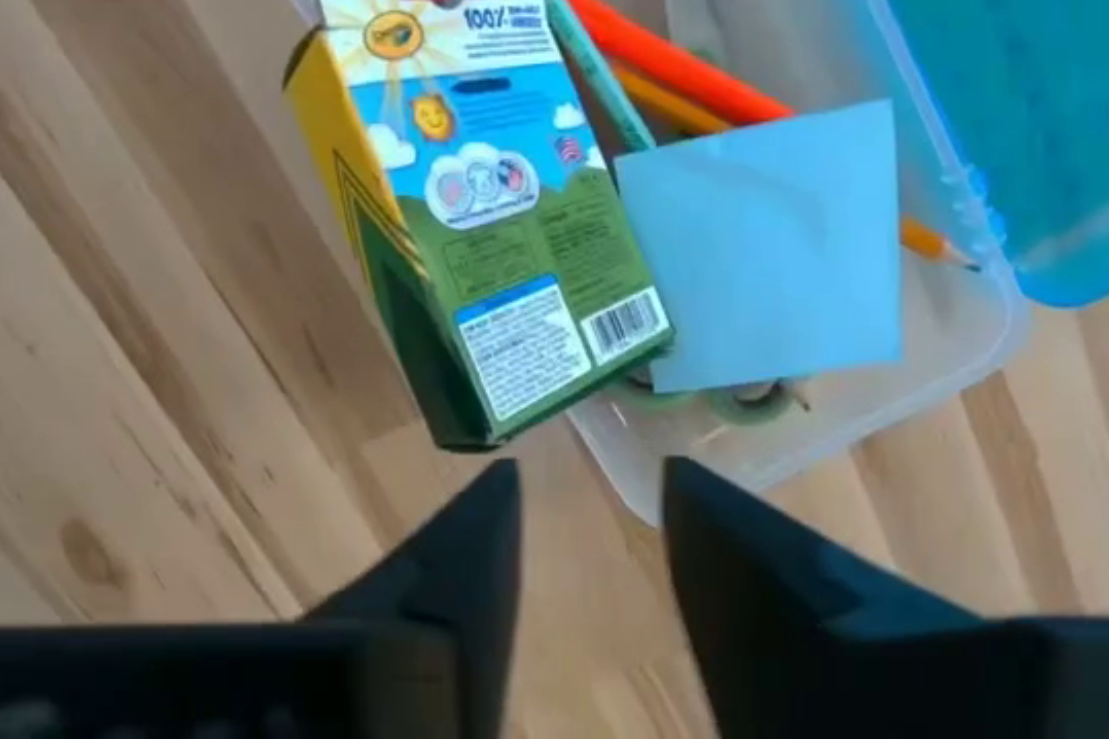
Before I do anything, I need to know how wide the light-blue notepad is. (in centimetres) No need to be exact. 7 cm
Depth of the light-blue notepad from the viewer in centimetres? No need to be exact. 18 cm
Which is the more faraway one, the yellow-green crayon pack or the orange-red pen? The orange-red pen
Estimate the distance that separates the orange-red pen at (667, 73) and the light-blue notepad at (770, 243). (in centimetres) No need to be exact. 6 cm
